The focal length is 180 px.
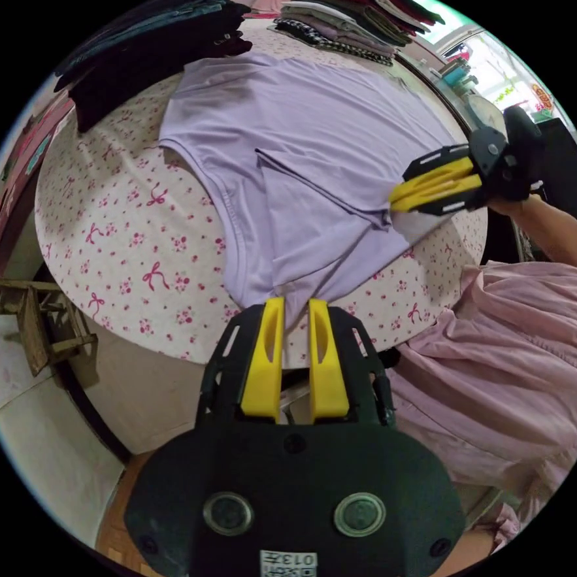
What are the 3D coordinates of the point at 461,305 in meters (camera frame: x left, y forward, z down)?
(-0.349, 0.268, 0.028)

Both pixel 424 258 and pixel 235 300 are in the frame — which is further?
pixel 424 258

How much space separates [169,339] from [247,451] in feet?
0.603

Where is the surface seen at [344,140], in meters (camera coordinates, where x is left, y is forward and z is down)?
(-0.082, 0.225, -0.232)

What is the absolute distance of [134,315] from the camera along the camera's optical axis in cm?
17.0

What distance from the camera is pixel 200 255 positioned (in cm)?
18.8

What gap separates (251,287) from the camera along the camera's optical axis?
19.4cm

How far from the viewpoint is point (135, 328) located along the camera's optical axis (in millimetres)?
169

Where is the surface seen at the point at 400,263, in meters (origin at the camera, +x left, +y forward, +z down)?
(-0.166, 0.241, -0.039)

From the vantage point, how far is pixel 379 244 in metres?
0.232

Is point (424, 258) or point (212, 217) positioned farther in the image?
point (424, 258)

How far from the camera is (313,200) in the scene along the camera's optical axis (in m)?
0.212

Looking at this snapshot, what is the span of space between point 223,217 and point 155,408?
1.353 m

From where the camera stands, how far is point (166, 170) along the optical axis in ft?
0.587

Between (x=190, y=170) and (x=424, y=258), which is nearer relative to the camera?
(x=190, y=170)

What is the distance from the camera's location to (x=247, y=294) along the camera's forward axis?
19.2 cm

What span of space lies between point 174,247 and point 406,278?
1.028 feet

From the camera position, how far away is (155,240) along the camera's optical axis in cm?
17.7

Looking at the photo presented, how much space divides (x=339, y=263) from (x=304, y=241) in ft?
0.163

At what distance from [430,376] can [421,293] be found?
0.136m

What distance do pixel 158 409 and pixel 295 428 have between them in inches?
55.17
